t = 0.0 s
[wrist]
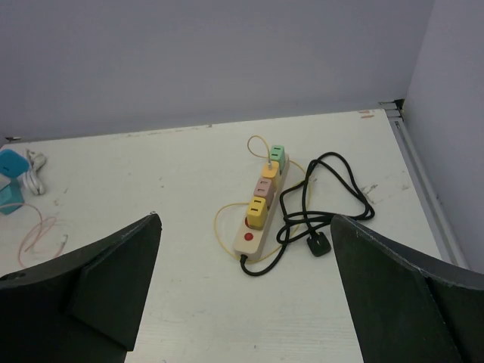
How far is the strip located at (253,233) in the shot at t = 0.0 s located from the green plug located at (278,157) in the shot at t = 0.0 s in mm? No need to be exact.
Around 155 mm.
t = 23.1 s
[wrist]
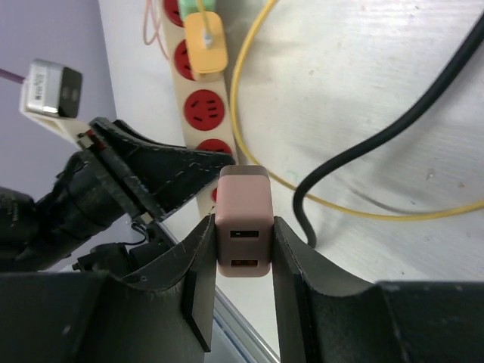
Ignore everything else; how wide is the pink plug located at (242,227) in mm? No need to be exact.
Around 25 mm.
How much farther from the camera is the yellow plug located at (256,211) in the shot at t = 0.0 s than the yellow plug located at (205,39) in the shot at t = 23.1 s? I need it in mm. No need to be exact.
293 mm.
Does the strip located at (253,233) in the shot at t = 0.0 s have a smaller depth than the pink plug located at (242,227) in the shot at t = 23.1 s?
No.
